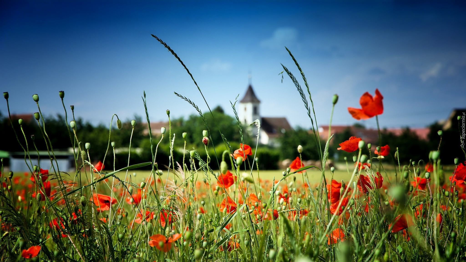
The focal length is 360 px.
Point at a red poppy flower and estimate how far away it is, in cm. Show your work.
Pixel: (368, 106)
Opposite edges: (352, 116), (383, 97)
Span in pixels = √((383 − 352)² + (116 − 97)²) = 36 px
True span ≈ 7.0 cm
Depth = focal length × true span / span in pixels = 360 × 7.0 / 36 = 70.0 cm
